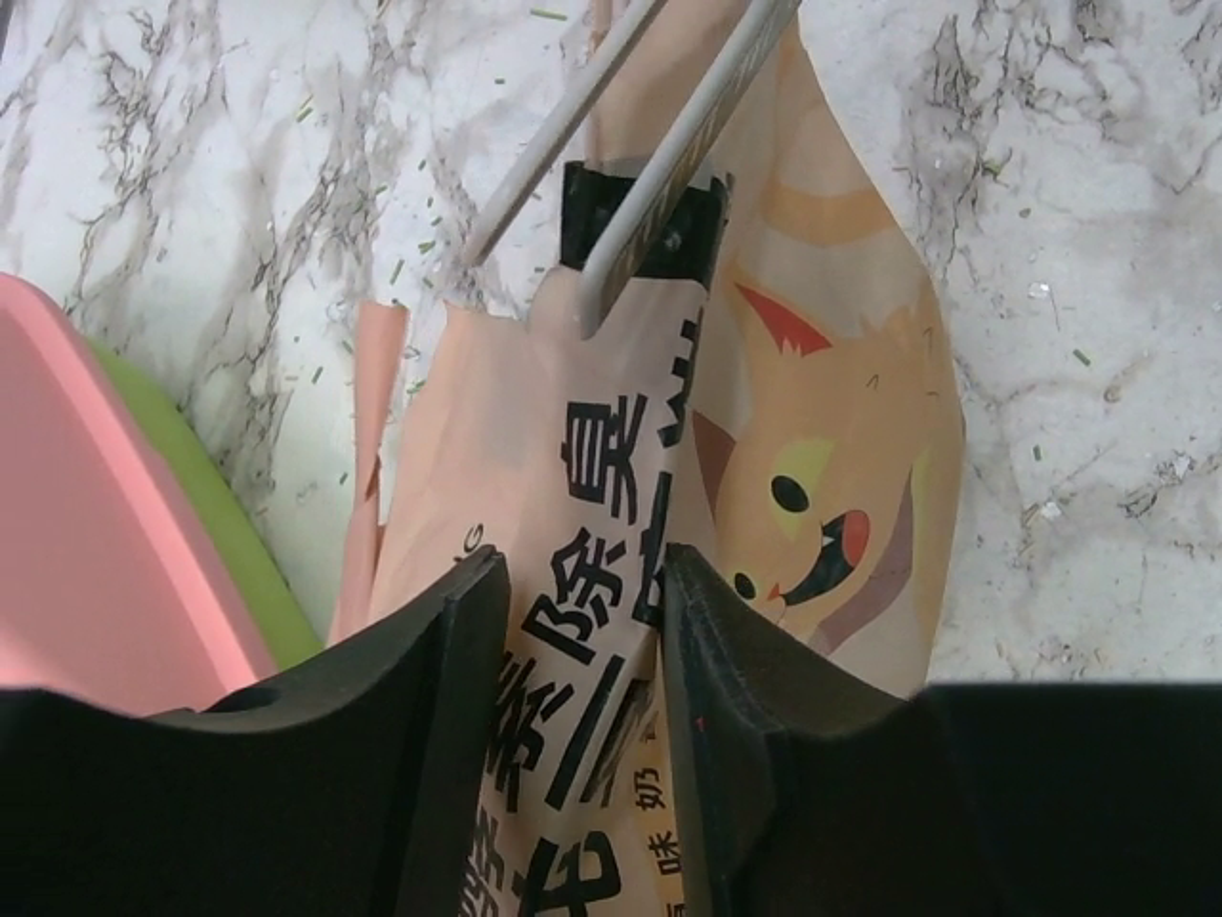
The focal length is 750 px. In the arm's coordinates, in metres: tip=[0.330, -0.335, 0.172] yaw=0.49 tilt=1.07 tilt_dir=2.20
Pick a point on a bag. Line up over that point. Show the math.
Bag: pixel (554, 444)
Where the gripper would land: (581, 561)
Gap right in the picture ≈ -0.001 m
Gap up in the picture ≈ 0.021 m
Picture right, in the arm's axes = (cos(yaw), sin(yaw)) = (cos(0.49), sin(0.49)) = (0.882, 0.471)
Picture up, in the arm's axes = (-sin(yaw), cos(yaw)) = (-0.471, 0.882)
Move = gap right × picture right + gap up × picture up = -0.001 × (0.882, 0.471) + 0.021 × (-0.471, 0.882) = (-0.011, 0.018) m
New position = tip + move = (0.330, -0.335) + (-0.011, 0.018) = (0.319, -0.317) m
Distance to move = √((-0.011)² + 0.018²) = 0.021 m
Lined up to begin with (within 0.02 m)? 0.021 ≥ 0.02, so no
